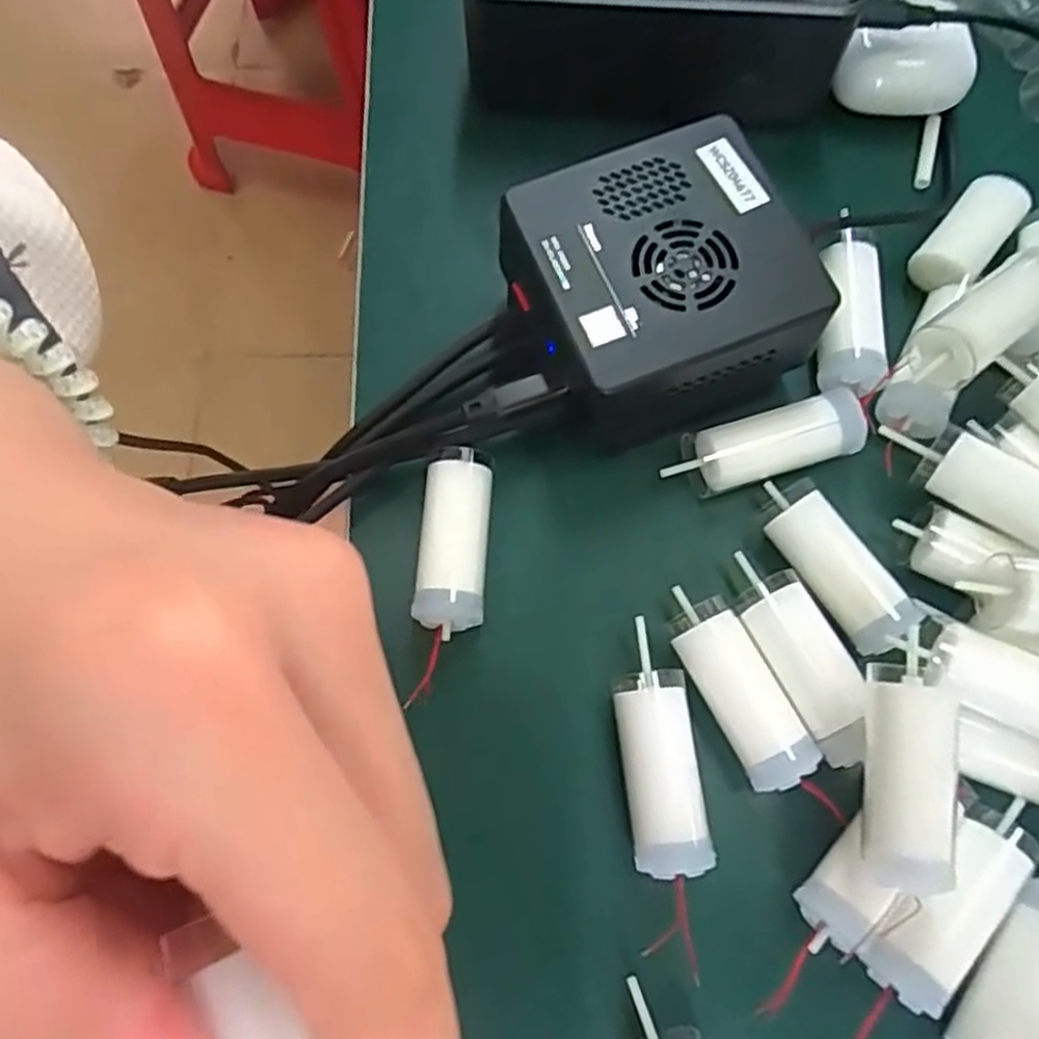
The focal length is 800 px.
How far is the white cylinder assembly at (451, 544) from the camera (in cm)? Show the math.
Endpoints: (458, 448), (445, 641)
Physical size ≈ 5.9 cm
Apparent size = √((458 - 445)² + (641 - 448)²) = 193 px
Depth = focal length × physical size / apparent size = 800 × 5.9 / 193 = 24.5 cm
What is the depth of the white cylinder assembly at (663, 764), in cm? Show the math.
Endpoints: (638, 616), (677, 878)
Physical size ≈ 7.5 cm
Apparent size = √((677 - 638)² + (878 - 616)²) = 265 px
Depth = focal length × physical size / apparent size = 800 × 7.5 / 265 = 22.6 cm
